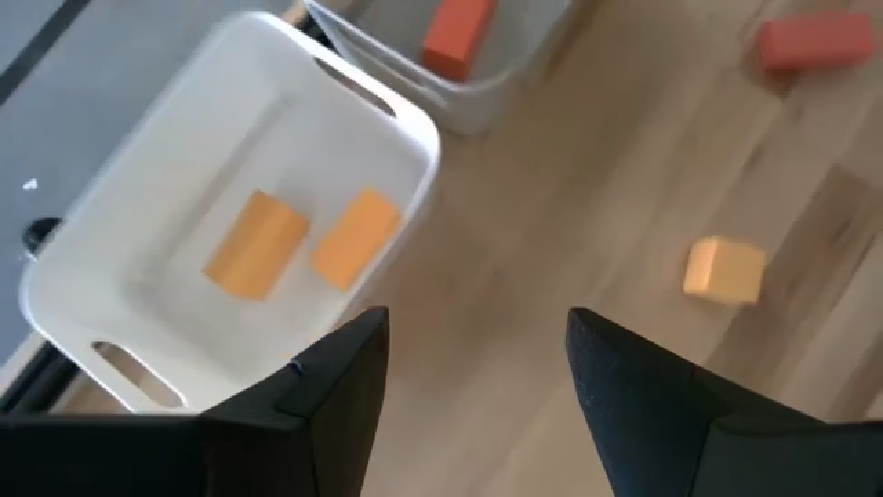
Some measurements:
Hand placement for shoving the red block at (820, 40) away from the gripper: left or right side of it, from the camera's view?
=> left
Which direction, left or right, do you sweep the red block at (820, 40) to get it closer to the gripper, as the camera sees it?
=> left
